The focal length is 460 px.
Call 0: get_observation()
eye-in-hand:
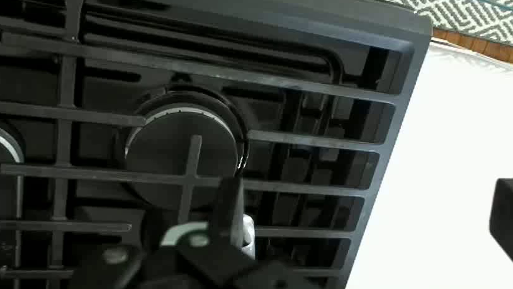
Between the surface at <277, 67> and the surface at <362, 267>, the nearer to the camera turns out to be the surface at <277, 67>.
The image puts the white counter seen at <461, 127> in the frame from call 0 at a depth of 506 mm.
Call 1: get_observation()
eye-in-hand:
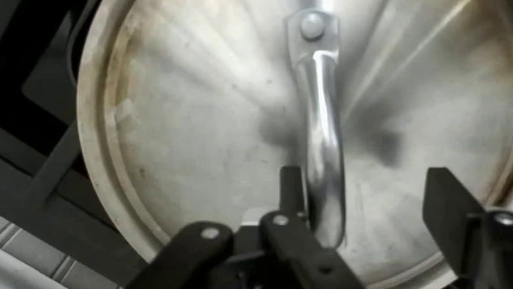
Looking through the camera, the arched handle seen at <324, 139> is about 142 mm away.
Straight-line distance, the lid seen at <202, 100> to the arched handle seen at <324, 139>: 60 mm.
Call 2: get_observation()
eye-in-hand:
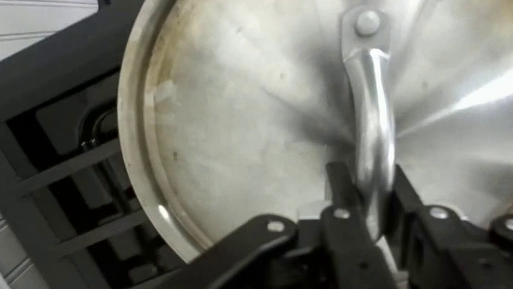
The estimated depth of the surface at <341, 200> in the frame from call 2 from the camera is 138 mm.
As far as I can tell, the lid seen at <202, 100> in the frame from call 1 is 182 mm from the camera.
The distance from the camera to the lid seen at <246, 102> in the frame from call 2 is 190 mm.
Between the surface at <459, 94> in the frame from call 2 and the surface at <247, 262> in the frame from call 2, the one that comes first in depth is the surface at <247, 262> in the frame from call 2.
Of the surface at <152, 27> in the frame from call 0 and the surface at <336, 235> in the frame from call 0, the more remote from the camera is the surface at <336, 235> in the frame from call 0.
